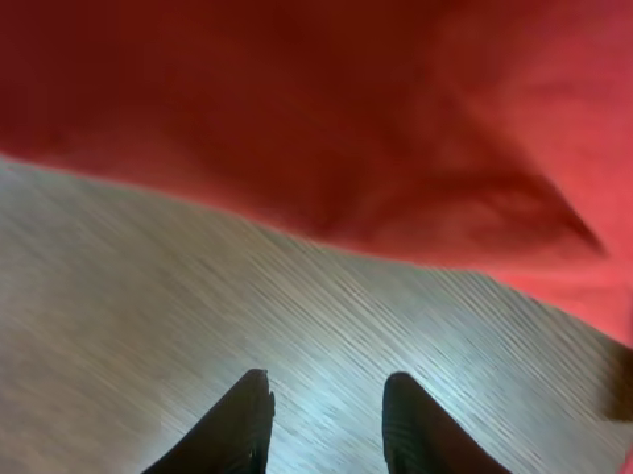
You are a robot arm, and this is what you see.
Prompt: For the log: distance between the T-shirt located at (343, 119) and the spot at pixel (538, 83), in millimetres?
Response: roughly 56mm

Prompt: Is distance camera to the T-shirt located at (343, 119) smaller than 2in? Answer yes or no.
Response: no

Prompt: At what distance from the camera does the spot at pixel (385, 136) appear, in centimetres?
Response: The depth is 13.0cm.

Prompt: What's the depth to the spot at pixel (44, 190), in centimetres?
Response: Maybe 15.3cm.

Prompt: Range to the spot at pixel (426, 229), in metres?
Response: The depth is 0.137m.

